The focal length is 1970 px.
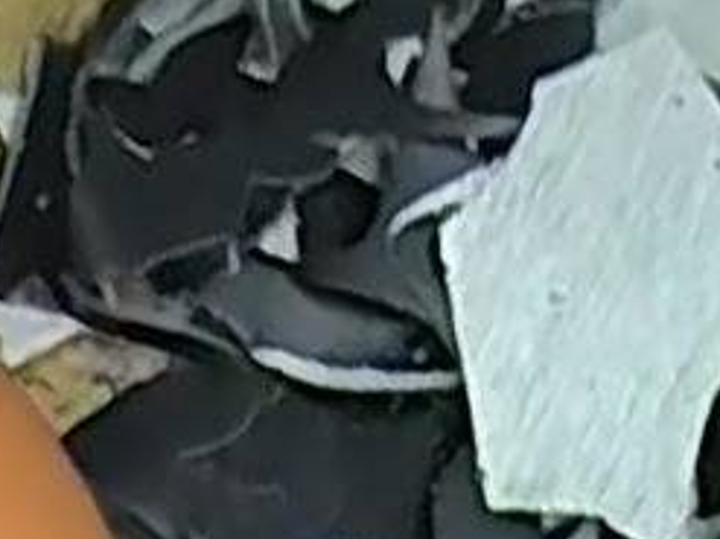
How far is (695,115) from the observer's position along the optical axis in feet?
1.65

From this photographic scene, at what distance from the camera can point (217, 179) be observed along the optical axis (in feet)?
1.64

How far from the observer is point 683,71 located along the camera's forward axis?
0.51 m

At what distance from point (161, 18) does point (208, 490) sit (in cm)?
13.0

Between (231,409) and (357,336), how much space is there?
3.6 cm

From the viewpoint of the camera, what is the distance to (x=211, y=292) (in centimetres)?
48.6

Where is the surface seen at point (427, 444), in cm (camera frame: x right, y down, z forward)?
(1.7, 4.4, 49.4)

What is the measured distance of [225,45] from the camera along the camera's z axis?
0.53m

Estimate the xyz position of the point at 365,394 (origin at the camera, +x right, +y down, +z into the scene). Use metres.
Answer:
(0.002, 0.031, 0.496)

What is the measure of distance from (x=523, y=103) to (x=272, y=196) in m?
0.07

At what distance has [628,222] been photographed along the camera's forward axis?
1.623 ft

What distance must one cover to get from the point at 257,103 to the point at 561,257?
0.300 feet

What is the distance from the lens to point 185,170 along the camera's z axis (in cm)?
50.0

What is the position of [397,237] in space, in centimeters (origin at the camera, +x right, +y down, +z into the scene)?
(1.0, -0.8, 49.4)

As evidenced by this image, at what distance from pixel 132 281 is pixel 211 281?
2.1 centimetres

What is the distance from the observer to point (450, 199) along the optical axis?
49.9cm

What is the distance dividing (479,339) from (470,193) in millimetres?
38

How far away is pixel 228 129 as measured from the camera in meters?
0.51
